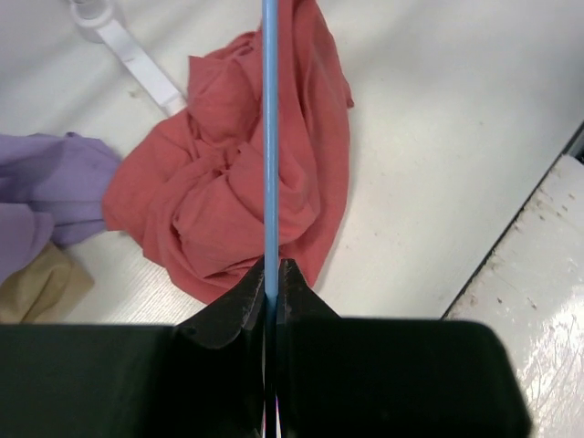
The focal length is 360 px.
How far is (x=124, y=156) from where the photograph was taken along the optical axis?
41.6cm

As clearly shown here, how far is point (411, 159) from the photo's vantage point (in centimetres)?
41.6

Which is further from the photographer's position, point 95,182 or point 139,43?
point 139,43

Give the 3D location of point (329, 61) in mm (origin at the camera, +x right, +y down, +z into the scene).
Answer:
(42, -163, 356)

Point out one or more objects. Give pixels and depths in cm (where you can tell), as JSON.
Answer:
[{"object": "t-shirt", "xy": [219, 182], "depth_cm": 32.7}, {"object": "blue bar", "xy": [270, 137]}]

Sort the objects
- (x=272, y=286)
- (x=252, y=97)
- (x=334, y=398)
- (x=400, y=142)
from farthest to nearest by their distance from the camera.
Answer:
(x=400, y=142)
(x=252, y=97)
(x=272, y=286)
(x=334, y=398)

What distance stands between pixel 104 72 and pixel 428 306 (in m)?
0.474

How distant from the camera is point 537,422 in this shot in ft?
1.145

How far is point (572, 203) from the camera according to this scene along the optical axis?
1.321ft

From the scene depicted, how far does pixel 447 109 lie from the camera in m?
0.433

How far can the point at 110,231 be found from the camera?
1.288 feet

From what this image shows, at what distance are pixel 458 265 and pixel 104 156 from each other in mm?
403

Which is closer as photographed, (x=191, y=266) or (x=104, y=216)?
(x=191, y=266)

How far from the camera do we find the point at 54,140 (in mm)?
362

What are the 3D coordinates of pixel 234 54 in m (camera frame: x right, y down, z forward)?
(-0.062, -0.195, 0.407)

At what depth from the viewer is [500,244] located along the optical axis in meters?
0.392

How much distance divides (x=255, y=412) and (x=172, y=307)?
1.066 ft

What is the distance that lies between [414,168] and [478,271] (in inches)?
5.29
